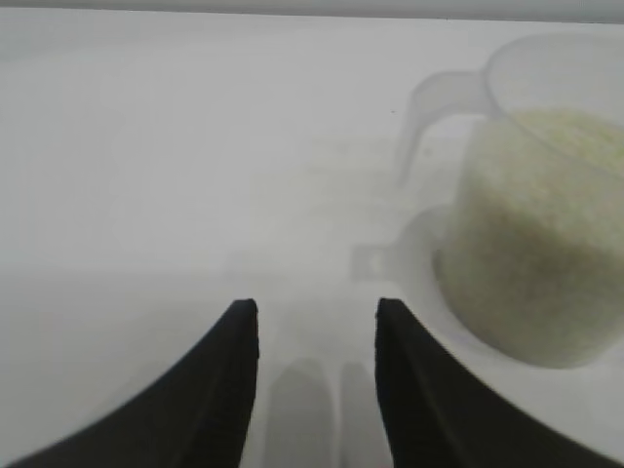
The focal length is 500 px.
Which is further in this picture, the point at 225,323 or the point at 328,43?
the point at 328,43

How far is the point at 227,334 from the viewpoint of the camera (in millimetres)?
99

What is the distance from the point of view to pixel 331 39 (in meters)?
0.33

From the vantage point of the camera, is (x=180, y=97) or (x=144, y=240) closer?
(x=144, y=240)

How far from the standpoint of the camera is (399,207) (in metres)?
0.21

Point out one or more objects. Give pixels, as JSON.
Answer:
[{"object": "rice", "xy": [546, 253]}]

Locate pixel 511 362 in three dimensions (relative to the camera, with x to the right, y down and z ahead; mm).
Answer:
(59, 43, 155)

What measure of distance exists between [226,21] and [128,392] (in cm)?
26.5

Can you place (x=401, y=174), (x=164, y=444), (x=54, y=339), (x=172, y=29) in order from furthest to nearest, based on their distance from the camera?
(x=172, y=29) > (x=401, y=174) > (x=54, y=339) > (x=164, y=444)

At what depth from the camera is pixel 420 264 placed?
0.602 feet

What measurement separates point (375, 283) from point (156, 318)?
73mm

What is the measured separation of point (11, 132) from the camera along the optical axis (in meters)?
0.22

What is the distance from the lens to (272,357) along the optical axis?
0.492ft

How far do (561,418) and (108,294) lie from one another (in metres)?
0.14

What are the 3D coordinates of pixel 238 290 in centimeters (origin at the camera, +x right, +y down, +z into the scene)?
(-2.7, 2.3, 16.8)

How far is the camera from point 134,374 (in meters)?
0.14

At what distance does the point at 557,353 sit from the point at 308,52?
0.23m

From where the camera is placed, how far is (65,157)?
21.3 cm
